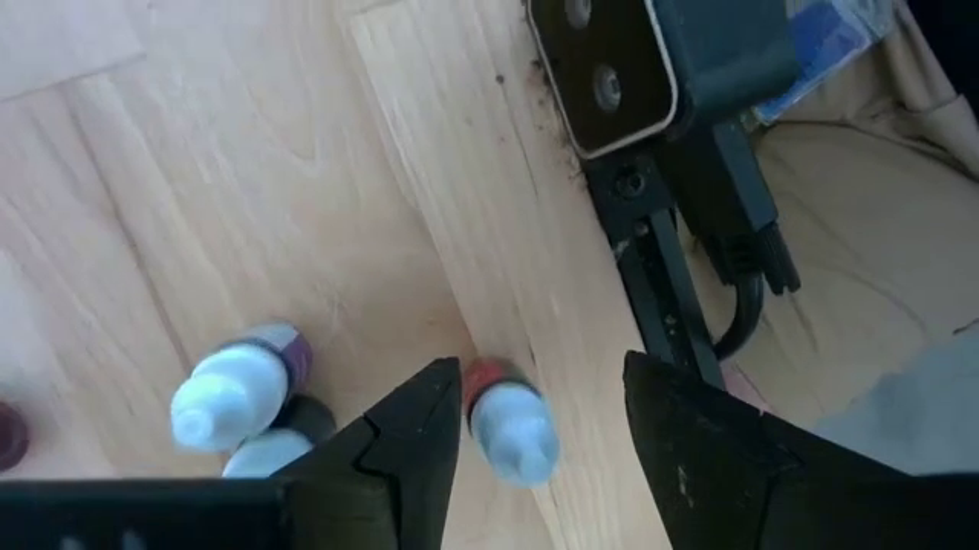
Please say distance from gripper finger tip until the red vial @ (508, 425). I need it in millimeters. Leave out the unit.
17

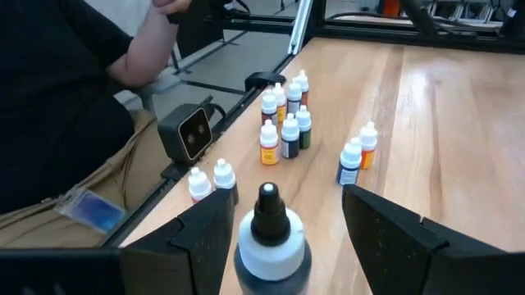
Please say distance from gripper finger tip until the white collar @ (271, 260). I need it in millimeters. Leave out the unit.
27

